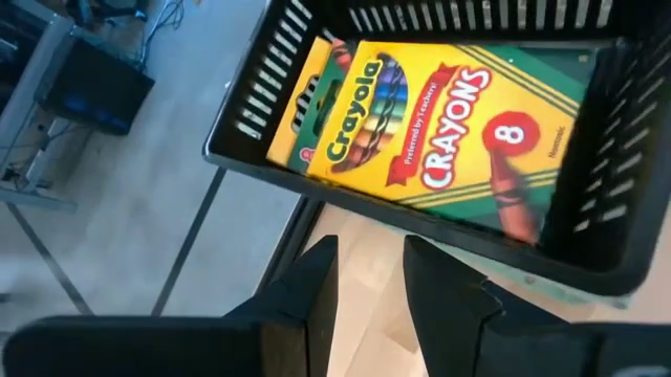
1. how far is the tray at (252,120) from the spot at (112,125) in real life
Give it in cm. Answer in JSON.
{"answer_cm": 257.2}
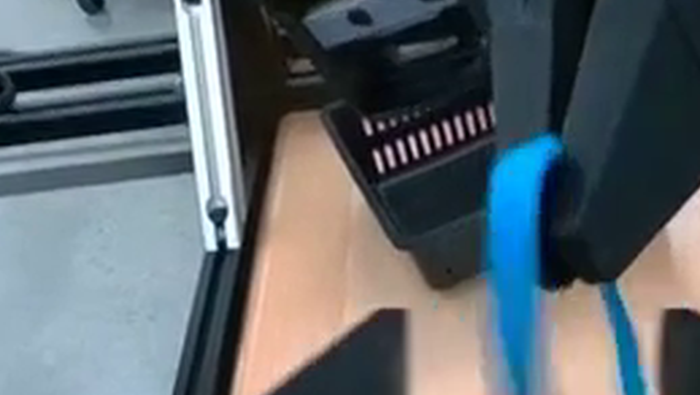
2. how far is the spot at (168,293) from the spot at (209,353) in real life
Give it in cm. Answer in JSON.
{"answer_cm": 117.4}
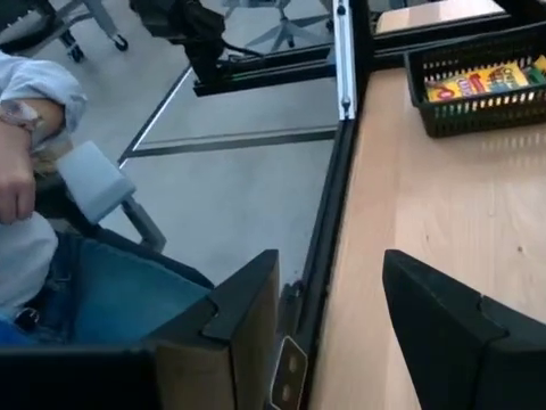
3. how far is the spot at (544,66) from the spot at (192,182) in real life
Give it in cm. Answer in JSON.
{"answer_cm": 164.7}
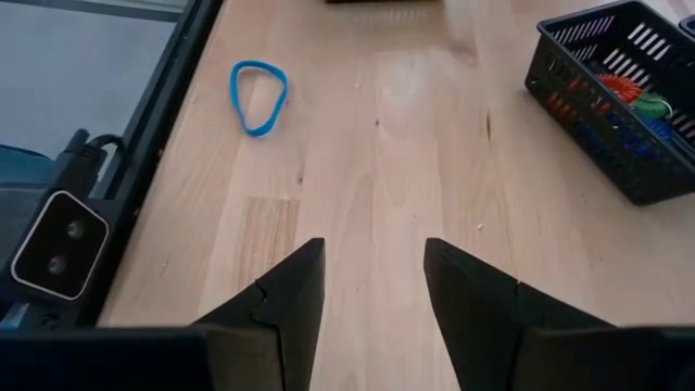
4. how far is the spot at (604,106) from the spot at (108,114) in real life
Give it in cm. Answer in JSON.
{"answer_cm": 142.1}
